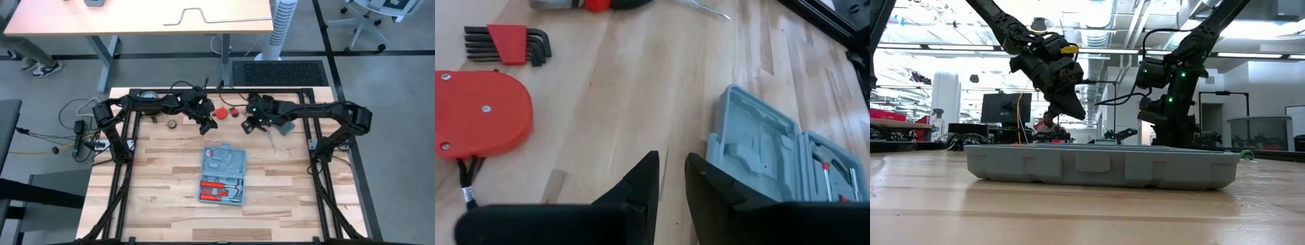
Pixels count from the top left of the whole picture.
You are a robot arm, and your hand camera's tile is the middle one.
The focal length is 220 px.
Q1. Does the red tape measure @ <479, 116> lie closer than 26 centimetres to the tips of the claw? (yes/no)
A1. yes

